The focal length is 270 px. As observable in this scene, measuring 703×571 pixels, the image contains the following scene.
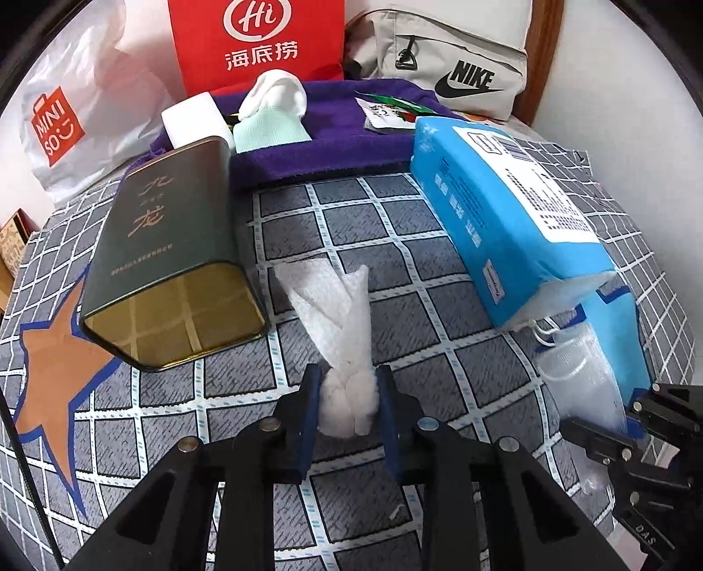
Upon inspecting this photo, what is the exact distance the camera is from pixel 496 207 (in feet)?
0.38

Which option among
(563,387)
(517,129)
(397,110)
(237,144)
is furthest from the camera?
(517,129)

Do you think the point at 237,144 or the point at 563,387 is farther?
the point at 237,144

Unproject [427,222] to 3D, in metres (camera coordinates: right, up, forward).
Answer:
(0.057, 0.058, 0.180)

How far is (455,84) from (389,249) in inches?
14.14

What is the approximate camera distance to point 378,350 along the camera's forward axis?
0.431 feet

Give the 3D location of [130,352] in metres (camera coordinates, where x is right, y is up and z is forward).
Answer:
(-0.103, -0.023, 0.097)

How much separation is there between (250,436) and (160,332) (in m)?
0.06

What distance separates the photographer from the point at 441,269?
158mm

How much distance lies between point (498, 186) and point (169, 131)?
0.841 ft

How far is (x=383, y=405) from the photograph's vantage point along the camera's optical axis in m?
0.09

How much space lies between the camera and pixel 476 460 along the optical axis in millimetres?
62

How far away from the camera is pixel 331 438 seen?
0.357 feet

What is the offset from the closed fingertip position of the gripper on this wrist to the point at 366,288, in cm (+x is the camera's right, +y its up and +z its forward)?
(1.0, 4.3, 0.9)

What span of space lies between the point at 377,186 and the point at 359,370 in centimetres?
14.9

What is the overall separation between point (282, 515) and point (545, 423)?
0.463ft

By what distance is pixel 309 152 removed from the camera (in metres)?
0.17

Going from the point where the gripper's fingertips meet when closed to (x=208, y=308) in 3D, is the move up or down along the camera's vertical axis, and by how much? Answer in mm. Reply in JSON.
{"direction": "up", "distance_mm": 34}

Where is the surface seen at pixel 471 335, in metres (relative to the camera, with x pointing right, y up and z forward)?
(0.068, -0.017, 0.136)

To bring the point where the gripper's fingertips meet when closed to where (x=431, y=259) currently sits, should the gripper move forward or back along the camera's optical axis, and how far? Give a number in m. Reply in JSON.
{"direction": "forward", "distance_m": 0.031}

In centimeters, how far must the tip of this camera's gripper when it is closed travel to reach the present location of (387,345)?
2.5

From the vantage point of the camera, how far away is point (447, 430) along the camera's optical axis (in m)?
0.07

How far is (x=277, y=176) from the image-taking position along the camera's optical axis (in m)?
0.18

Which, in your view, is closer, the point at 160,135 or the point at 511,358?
the point at 511,358

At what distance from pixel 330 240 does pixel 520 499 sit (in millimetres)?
161

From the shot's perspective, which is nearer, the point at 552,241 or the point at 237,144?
the point at 552,241

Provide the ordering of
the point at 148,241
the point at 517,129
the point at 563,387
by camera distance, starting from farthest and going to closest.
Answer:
1. the point at 517,129
2. the point at 563,387
3. the point at 148,241
